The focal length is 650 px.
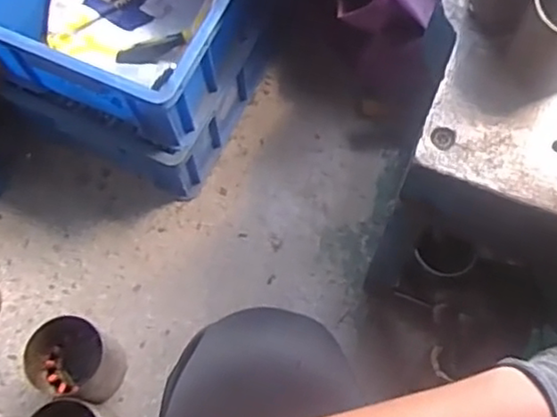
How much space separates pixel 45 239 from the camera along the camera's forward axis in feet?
3.35

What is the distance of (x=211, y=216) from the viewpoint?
3.294 ft

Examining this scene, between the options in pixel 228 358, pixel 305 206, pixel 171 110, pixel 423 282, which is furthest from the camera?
pixel 305 206

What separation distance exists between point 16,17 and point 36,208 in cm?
28.9

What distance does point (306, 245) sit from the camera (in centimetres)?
98.1

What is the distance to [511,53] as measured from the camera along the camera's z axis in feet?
1.85

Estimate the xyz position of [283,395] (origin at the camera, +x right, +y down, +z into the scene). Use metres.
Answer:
(0.005, 0.133, 0.484)

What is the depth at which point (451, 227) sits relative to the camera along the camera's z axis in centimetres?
86.8

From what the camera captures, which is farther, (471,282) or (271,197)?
(271,197)

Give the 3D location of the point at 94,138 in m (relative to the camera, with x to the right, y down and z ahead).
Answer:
(-0.271, -0.106, 0.988)

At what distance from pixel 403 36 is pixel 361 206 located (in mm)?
263

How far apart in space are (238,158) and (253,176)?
0.04 meters

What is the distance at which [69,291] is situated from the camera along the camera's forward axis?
98.4 centimetres

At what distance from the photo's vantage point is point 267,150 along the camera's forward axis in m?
1.04

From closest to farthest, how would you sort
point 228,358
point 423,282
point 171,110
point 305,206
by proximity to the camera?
point 228,358, point 171,110, point 423,282, point 305,206

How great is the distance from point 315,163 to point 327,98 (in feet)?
0.63

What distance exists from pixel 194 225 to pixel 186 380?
509mm

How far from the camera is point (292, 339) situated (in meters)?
0.49

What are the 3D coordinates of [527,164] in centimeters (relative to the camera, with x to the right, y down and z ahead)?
(21.3, -3.8, 54.2)

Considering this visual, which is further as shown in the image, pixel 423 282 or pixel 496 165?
pixel 423 282

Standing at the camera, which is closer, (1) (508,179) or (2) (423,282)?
(1) (508,179)

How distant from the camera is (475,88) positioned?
0.57 m

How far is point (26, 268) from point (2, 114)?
234 mm
